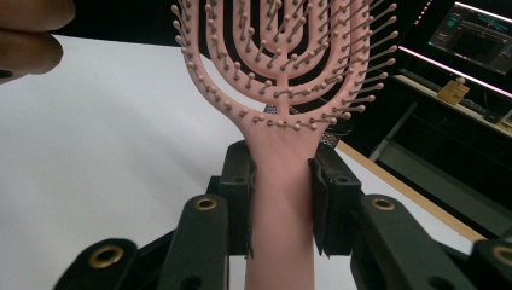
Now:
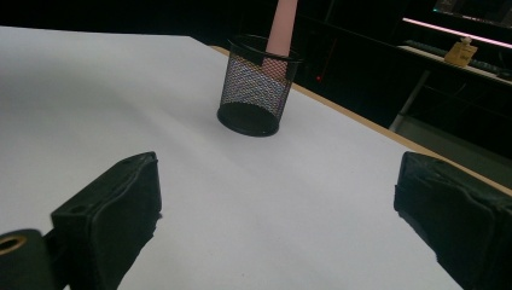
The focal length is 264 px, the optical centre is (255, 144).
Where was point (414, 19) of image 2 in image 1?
[410, 50]
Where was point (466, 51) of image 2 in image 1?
[459, 90]
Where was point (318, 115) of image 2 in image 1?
hidden
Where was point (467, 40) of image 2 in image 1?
[461, 80]
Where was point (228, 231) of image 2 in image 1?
out of view
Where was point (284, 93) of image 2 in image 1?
hidden
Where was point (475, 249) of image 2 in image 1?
on the gripper
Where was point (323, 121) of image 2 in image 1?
hidden
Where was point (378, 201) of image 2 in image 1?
out of view
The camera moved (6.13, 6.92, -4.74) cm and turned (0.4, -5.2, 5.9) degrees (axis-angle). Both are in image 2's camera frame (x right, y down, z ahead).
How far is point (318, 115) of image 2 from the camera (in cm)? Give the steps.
Same point in image 1: hidden, so can't triangulate
Depth ≈ 42.9 cm
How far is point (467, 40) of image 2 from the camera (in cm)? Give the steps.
Same point in image 1: (461, 80)
Lens distortion: small
Corrected for the turn = (461, 80) rotated by (-0.4, 5.2, -5.9) degrees = (494, 53)
Parallax in x = 494 - 467 = 27 px
Pixels from centre = 494 - 255 = 239 px
Depth = (focal length * move right - pixels from centre * move ahead) / parallax = (264 * 6.13 - 239 * (-4.74)) / 27 = (1618.32 - (-1132.86)) / 27 = 2751.18 / 27 = 101.9 cm
